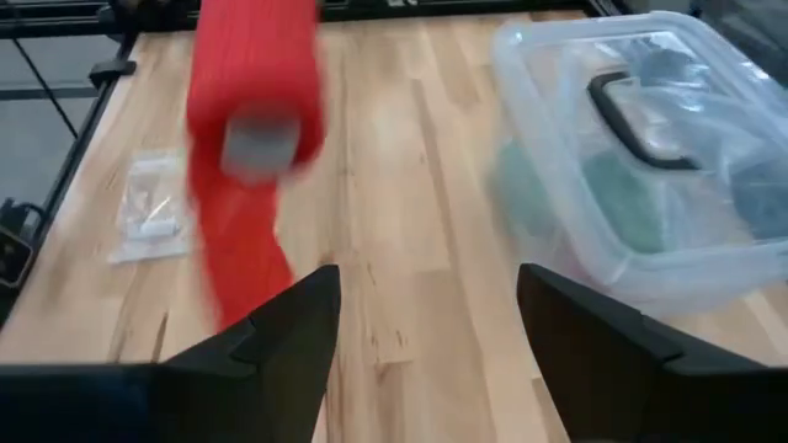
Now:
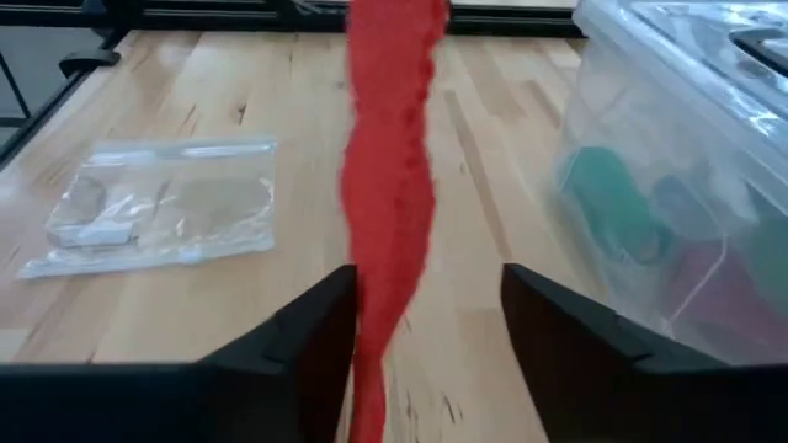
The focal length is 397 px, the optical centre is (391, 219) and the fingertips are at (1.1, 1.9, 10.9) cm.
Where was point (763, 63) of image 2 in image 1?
[599, 109]
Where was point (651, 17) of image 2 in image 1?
[535, 66]
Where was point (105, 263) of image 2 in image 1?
[161, 250]
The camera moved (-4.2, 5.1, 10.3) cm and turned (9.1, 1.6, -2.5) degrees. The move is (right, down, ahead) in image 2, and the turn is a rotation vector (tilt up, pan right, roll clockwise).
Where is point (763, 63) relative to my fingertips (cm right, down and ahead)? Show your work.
Same point in image 1: (599, 109)
Lens distortion: small
Corrected for the turn = (599, 109) rotated by (-9.1, -1.6, 2.5) degrees = (582, 184)
Disparity in x = 582 - 763 = -181 px
Pixels from centre = 582 - 391 = 191 px
Depth = (focal length · move right - pixels from centre · move ahead) / disparity = (397 · (-4.2) - 191 · 10.3) / (-181) = (-1667.4 - 1967.3) / (-181) = -3634.7 / (-181) = 20.1 cm
Right of the camera ≈ 19.1 cm
Down from the camera ≈ -8.0 cm
From the fingertips = (right, down, depth) - fingertips = (19.1, -8.0, 20.1) - (1.1, 1.9, 10.9) = (18.0, -9.9, 9.2) cm
If I closed now, would that point be between the fingertips? no
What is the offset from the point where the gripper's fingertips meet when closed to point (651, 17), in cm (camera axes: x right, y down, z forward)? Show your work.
Same point in image 1: (535, 66)
Lens distortion: small
Corrected for the turn = (535, 66) rotated by (-9.1, -1.6, 2.5) degrees = (521, 142)
Disparity in x = 521 - 651 = -130 px
Pixels from centre = 521 - 391 = 130 px
Depth = (focal length · move right - pixels from centre · move ahead) / disparity = (397 · (-4.2) - 130 · 10.3) / (-130) = (-1667.4 - 1339) / (-130) = -3006.4 / (-130) = 23.1 cm
Right of the camera ≈ 15.3 cm
Down from the camera ≈ -11.9 cm
From the fingertips = (right, down, depth) - fingertips = (15.3, -11.9, 23.1) - (1.1, 1.9, 10.9) = (14.2, -13.8, 12.2) cm
If I closed now, would that point be between the fingertips? no
